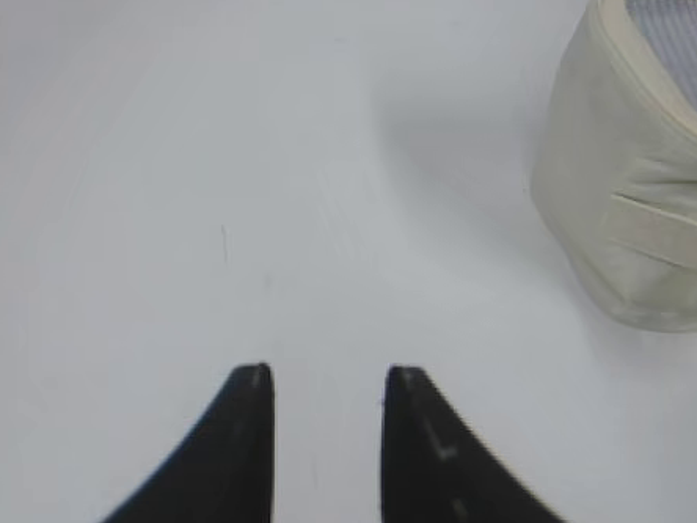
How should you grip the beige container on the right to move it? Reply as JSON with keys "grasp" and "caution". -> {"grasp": "pinch the wall at the upper rim, with one finger inside and one outside", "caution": "the sides look soft and may fold, so move slowly and keep it upright"}
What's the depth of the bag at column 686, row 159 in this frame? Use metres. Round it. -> 0.37
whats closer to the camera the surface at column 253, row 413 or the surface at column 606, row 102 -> surface at column 253, row 413
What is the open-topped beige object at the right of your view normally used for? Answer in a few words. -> Holding or storing things
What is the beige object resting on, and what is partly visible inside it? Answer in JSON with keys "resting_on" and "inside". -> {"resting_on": "a white surface", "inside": "something grey with a ribbed or striped look"}
